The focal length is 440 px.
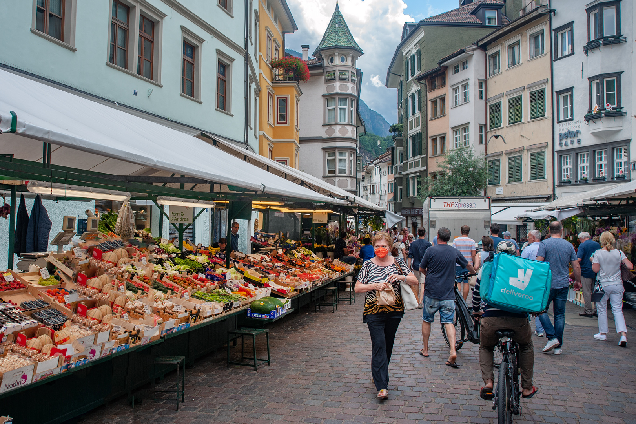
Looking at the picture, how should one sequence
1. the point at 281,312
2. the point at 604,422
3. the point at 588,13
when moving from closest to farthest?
the point at 604,422 < the point at 281,312 < the point at 588,13

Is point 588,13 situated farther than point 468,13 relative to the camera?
No

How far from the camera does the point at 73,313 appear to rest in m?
5.04

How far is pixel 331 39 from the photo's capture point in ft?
115

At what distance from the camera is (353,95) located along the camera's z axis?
3491 cm

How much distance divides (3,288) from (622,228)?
1565 centimetres

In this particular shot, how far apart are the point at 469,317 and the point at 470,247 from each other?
280cm

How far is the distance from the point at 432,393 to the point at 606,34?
24.0 metres

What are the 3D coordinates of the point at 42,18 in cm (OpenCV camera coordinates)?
(-604, -425, 975)

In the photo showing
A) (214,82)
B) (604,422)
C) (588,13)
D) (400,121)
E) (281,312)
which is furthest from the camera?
(400,121)

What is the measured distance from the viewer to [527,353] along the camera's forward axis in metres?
4.61

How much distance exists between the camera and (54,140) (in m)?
3.63

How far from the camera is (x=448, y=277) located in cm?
692

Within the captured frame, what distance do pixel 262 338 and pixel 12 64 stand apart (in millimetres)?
7322

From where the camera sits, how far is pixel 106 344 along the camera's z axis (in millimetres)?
4461

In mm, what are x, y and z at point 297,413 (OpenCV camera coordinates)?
(-230, 2232, 4906)

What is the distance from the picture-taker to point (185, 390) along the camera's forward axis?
222 inches

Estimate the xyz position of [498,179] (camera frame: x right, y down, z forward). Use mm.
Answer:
(12240, -2217, 30031)

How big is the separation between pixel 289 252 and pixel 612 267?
776 cm

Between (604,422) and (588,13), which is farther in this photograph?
(588,13)

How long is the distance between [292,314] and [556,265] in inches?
232

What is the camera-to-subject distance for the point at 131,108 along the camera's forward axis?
11875 mm
